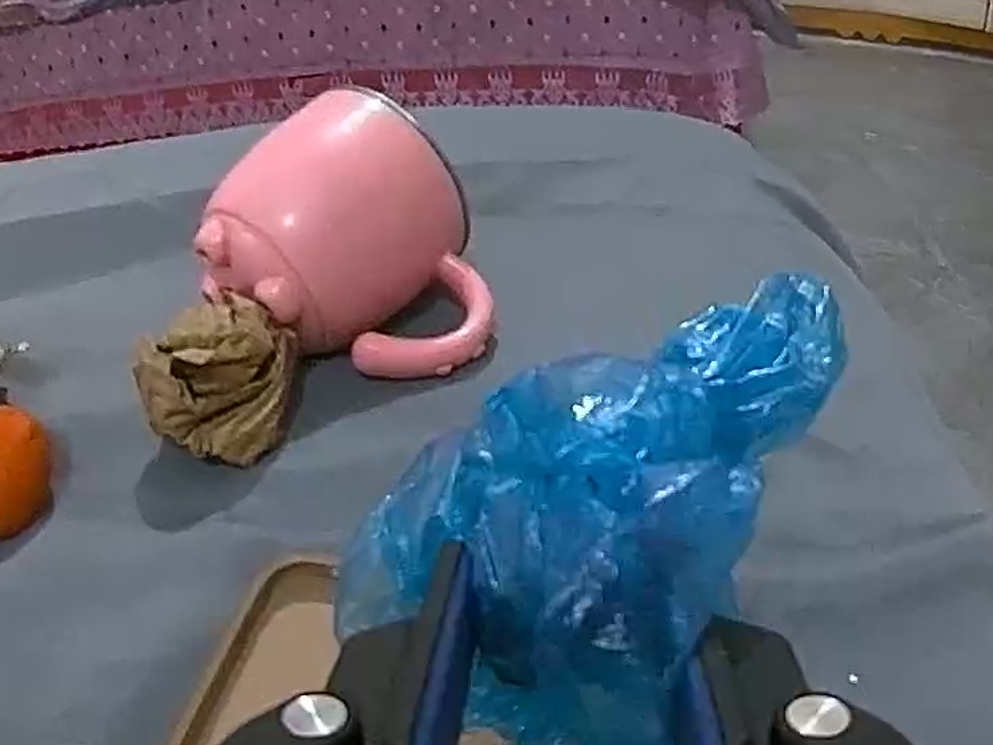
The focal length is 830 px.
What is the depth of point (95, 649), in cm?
17.4
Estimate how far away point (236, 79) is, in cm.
109.4
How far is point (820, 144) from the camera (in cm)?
168.2
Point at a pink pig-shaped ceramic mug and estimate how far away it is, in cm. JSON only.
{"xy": [338, 218], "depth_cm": 24.5}
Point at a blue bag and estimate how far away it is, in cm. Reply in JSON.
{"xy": [599, 491], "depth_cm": 10.7}
